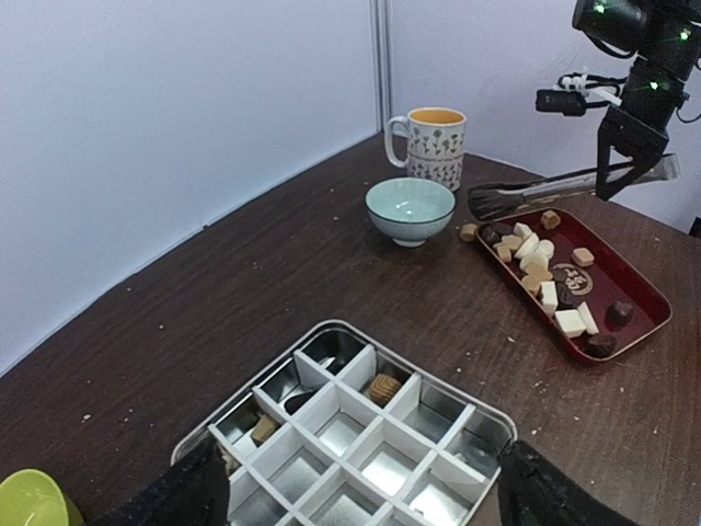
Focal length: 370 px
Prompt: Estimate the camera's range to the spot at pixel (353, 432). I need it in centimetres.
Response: 27.6 centimetres

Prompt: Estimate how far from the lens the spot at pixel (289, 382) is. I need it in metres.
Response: 0.293 metres

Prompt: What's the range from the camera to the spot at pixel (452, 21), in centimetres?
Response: 59.1 centimetres

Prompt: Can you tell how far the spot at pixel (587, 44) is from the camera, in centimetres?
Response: 45.8 centimetres

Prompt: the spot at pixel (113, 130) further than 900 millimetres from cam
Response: no

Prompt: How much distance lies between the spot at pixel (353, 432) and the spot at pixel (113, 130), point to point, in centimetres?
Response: 46.7 centimetres

